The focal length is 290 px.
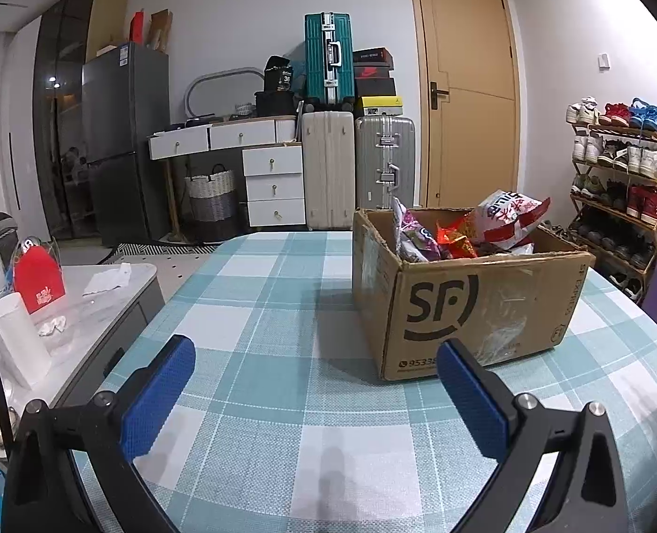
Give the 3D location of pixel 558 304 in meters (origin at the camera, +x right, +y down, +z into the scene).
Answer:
(0.248, 0.044, 0.236)

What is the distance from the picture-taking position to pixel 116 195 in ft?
6.029

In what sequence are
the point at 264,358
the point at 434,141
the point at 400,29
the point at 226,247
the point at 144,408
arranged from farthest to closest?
the point at 434,141 → the point at 400,29 → the point at 226,247 → the point at 264,358 → the point at 144,408

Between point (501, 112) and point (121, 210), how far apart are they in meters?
3.754

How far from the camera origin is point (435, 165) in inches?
100.92

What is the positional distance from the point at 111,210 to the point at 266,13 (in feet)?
7.006

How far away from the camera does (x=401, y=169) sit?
75.04 inches

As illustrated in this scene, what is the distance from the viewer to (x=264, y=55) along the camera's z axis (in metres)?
1.850

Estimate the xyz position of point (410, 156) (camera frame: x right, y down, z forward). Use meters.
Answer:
(0.578, -0.767, 1.861)

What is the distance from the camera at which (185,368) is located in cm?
9.5

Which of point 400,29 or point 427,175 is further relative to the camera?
point 427,175

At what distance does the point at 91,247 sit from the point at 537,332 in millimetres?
3038

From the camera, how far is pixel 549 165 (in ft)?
7.082

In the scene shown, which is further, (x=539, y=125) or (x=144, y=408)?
(x=539, y=125)

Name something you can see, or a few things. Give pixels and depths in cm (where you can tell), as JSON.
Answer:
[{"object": "SF cardboard box", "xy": [469, 298], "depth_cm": 22.1}, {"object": "red carton", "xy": [39, 284]}, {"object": "cream suitcase", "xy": [328, 167], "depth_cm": 192.0}, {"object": "teal suitcase", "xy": [328, 57], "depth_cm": 160.8}, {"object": "checked tablecloth", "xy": [253, 336], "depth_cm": 33.3}, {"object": "orange packet", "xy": [457, 242], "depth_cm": 27.4}]

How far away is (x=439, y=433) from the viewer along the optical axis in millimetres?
205

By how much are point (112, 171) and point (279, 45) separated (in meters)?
1.707

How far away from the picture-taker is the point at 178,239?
215.1cm
